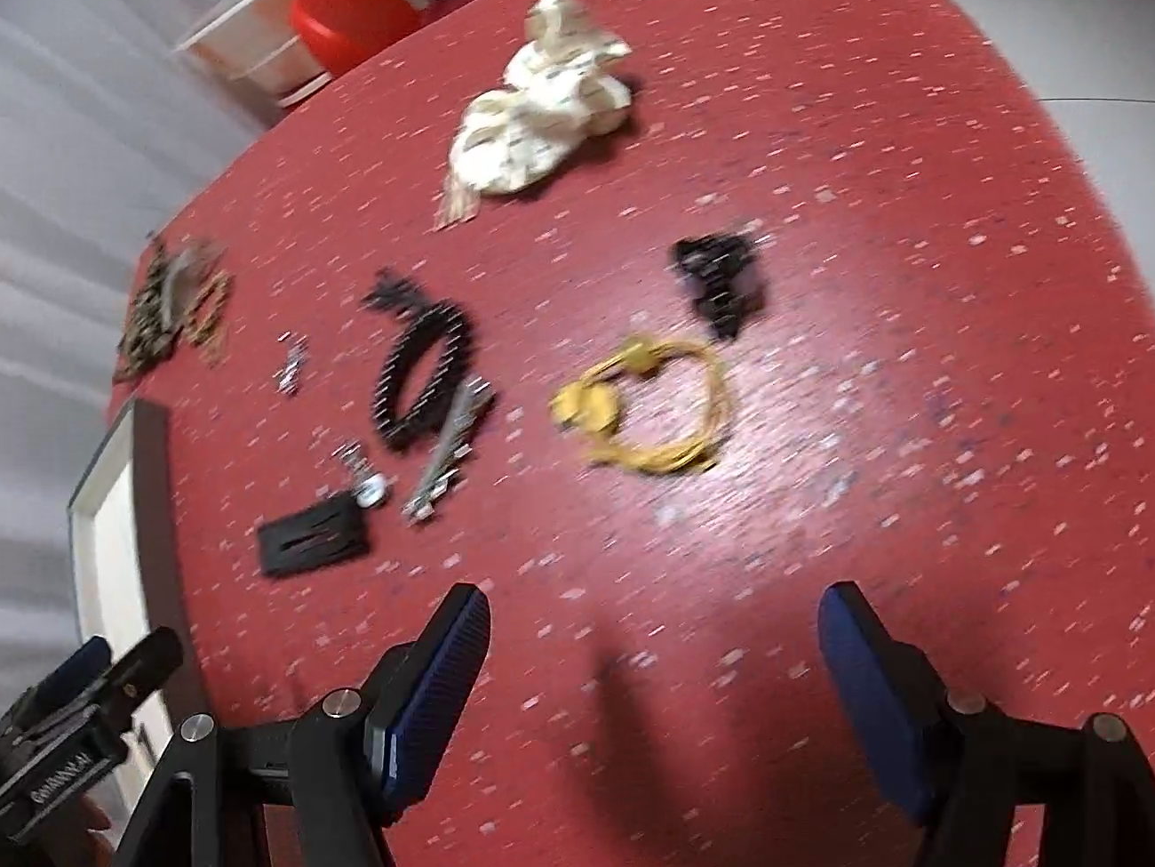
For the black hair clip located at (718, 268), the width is 0.025 metres.
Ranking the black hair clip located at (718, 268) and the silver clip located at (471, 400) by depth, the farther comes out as the silver clip.
